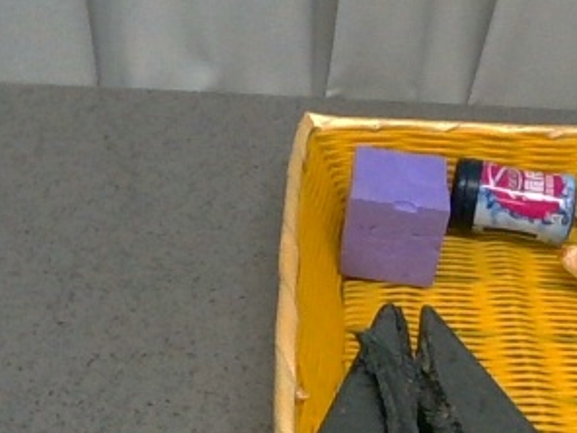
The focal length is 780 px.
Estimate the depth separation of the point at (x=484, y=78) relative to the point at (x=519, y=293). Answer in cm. 17.7
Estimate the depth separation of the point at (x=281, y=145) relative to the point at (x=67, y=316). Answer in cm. 15.5
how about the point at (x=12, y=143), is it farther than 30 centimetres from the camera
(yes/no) yes
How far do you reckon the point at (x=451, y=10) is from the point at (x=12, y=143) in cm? 36.3
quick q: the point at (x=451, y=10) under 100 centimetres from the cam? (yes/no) yes
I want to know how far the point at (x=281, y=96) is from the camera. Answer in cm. 67.9
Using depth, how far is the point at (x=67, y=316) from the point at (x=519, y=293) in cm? 27.4
